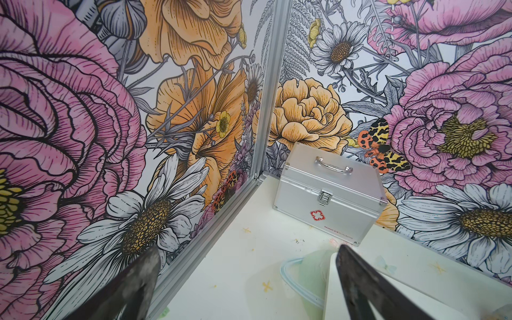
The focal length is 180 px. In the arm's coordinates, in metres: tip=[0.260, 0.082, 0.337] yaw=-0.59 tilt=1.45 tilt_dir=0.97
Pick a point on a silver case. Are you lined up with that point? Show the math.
Silver case: at (330, 191)
Where the gripper would land if lowered vertically: below the picture
Offset right in the picture ~ 0.225 m
Offset up in the picture ~ 0.282 m
Picture right, in the arm's axes = (cos(yaw), sin(yaw)) = (cos(-0.59), sin(-0.59)) = (0.831, -0.556)
Picture up, in the arm's axes = (-sin(yaw), cos(yaw)) = (0.556, 0.831)
Move = offset right * picture right + offset up * picture up = 0.225 * (0.831, -0.556) + 0.282 * (0.556, 0.831) = (0.344, 0.109) m
Goal = tip + move = (0.260, 0.082) + (0.344, 0.109) = (0.604, 0.191) m
Distance to move = sqrt(0.344**2 + 0.109**2) = 0.361 m
Lined up (within 0.02 m)? 0.361 >= 0.02, so no
